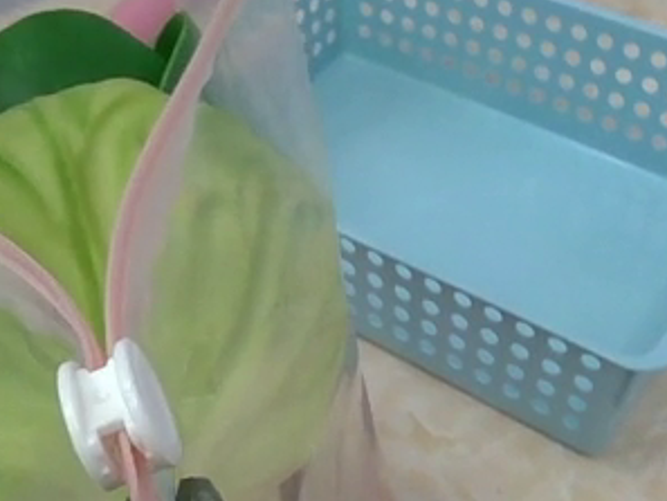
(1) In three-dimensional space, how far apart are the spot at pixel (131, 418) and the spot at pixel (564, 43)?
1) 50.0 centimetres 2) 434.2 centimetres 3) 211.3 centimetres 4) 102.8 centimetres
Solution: 1)
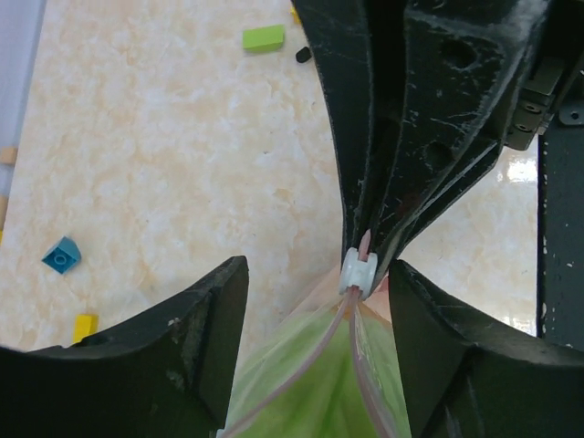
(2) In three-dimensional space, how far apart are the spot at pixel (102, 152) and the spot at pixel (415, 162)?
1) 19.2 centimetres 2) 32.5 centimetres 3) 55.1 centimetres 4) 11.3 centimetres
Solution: 3)
